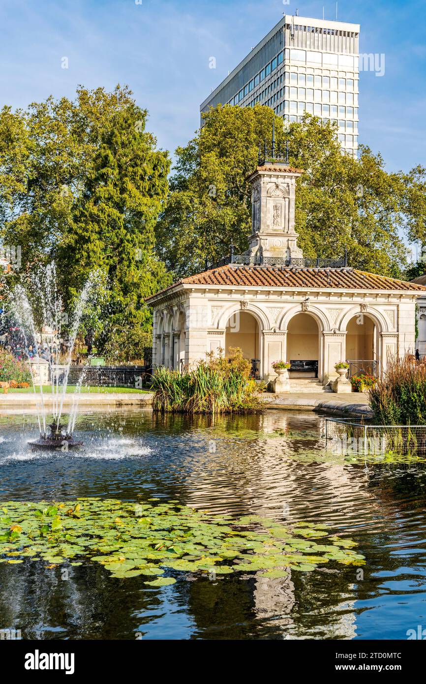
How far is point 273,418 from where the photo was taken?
20234mm

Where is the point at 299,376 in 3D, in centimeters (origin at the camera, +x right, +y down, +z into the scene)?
(409, 163, 3073)

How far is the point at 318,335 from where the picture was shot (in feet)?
109

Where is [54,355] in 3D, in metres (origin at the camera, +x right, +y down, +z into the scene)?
(-9.37, 0.77, 38.53)

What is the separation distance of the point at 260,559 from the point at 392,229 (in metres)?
42.6

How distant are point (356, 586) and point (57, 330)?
36253mm

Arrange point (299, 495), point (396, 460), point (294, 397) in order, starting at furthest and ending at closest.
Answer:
point (294, 397)
point (396, 460)
point (299, 495)

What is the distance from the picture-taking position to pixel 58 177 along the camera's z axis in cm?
4022

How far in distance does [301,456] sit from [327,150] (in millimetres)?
36826

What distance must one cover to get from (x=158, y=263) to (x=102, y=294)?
17.1 ft

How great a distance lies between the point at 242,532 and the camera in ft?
23.8

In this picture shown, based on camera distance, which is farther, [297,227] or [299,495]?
[297,227]

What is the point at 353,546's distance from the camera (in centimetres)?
672

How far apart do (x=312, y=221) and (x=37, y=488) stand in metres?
36.1

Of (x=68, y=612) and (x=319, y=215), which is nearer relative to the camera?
(x=68, y=612)

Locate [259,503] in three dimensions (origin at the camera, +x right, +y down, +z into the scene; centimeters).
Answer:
(62, 215, 870)

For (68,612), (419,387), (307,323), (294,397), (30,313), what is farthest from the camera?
(30,313)

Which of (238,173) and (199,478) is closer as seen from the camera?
(199,478)

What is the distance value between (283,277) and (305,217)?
1198 centimetres

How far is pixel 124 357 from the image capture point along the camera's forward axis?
39844 millimetres

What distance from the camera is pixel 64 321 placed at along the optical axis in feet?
128

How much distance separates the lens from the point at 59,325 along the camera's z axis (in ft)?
128

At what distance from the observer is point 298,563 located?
6180 millimetres
